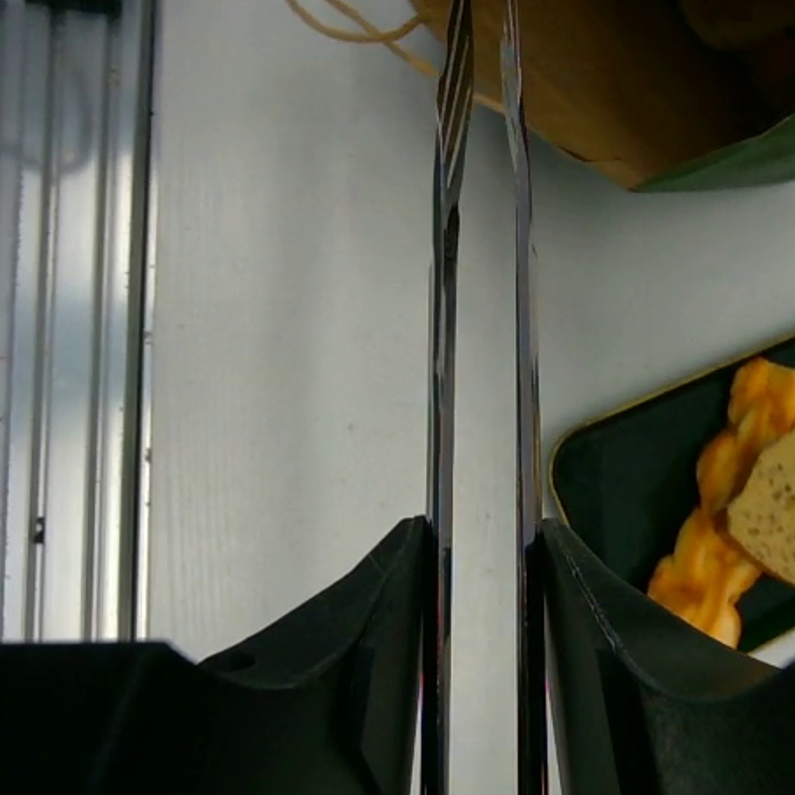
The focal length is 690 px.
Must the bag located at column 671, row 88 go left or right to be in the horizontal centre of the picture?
Left
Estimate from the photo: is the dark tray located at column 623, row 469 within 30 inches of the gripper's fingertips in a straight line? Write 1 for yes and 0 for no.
1
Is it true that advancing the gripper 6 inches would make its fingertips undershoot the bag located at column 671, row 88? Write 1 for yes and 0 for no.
1
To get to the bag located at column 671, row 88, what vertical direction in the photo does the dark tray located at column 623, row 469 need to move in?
Up
